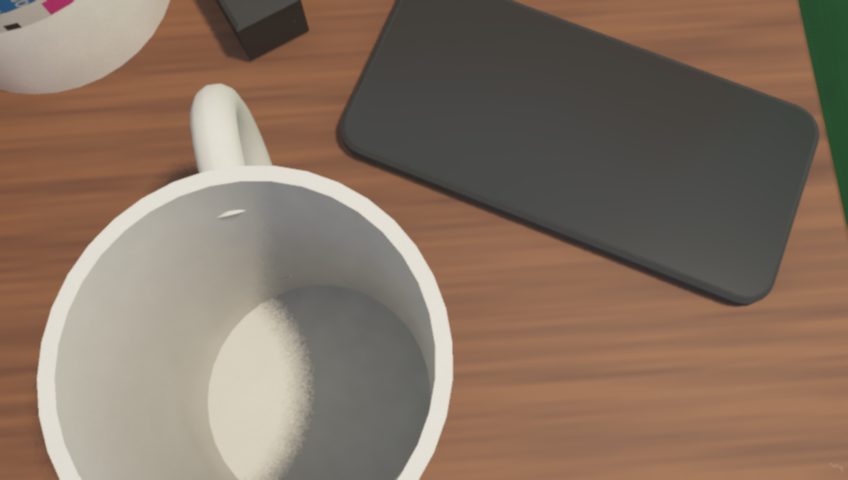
* **camera depth of the point at (756, 457):** 24.0 centimeters
* **estimated 3D distance, the phone at pixel (587, 140) to the mug at pixel (246, 330):** 12.3 centimeters
* **camera-to-phone at pixel (587, 140) distance:** 25.6 centimeters
* **sensor-to-mug at pixel (246, 330) distance:** 24.5 centimeters
* **the point at (478, 21) depth value:** 26.6 centimeters
* **lens-to-point at (410, 163) distance:** 25.4 centimeters
